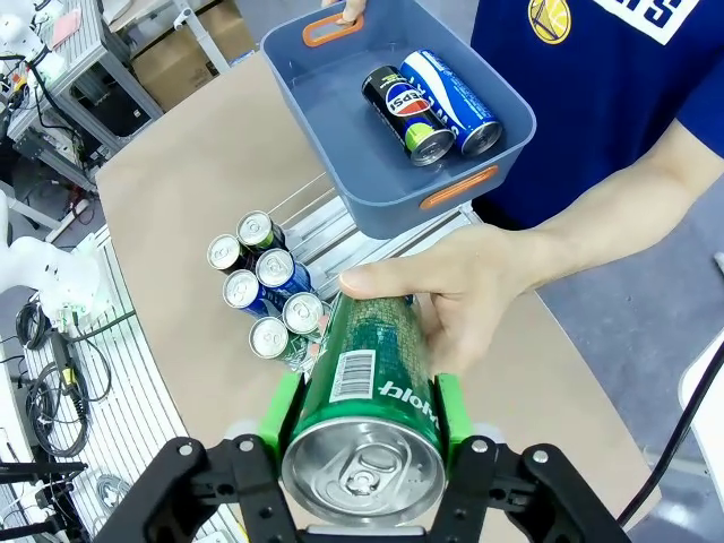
**Find the difference in distance from the camera, point (213, 227) versus the green can @ (373, 373). Report lengths in millimeters. Roughly is fine. Number only.**
590

**Where along the depth axis is point (92, 40), counting from the camera? Report lengths in millimeters. Roughly is fine. Number only.**
1241

**What is the direct line distance between point (509, 338) and the green can @ (373, 373)? Report lengths in millimeters. Roughly is fine. Number only.**
513

**Report the depth value at point (661, 376). Report lengths in millimeters. Roughly is fine. Number only.**
1325

**What's the camera depth reading for point (44, 146)? Report lengths in millimeters. Roughly is fine. Number only.**
1406

**How far from the camera would you say point (509, 338) is? Report lengths in millimeters. Roughly is fine. Number only.**
584

**What's the distance to point (151, 525) from the camera position? Report lengths in millimeters. Roughly is fine. Number only.**
73

